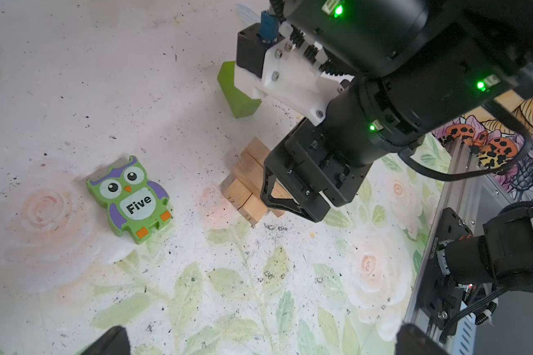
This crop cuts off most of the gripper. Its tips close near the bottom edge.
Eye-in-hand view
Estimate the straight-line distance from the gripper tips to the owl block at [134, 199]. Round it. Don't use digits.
Twenty centimetres.
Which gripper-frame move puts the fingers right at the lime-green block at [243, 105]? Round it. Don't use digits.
Two centimetres to the left; two centimetres up; twenty-nine centimetres forward.
